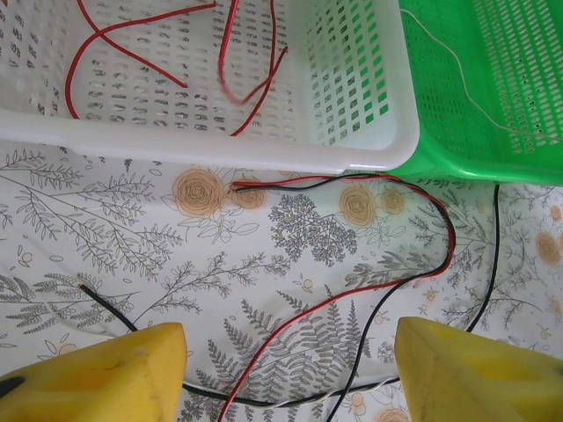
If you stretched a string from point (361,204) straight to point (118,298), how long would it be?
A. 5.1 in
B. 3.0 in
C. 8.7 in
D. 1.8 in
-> C
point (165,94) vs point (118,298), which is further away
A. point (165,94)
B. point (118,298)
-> A
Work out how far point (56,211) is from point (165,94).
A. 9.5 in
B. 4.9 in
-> B
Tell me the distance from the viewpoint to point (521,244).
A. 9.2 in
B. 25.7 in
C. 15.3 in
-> C
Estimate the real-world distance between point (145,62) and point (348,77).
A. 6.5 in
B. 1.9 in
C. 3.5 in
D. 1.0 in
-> A
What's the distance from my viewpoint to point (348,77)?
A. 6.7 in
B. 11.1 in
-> B
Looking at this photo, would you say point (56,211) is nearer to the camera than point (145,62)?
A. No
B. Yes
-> B
